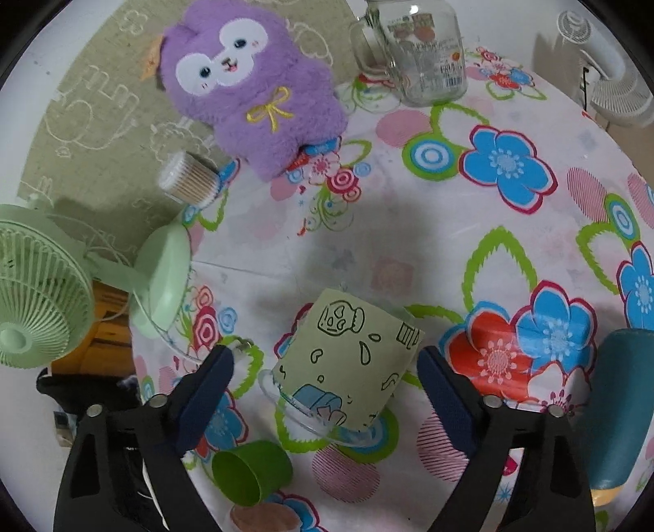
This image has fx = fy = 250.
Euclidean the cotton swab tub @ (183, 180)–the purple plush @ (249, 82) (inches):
6.0
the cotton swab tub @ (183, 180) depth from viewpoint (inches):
10.0
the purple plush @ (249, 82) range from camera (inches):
6.2
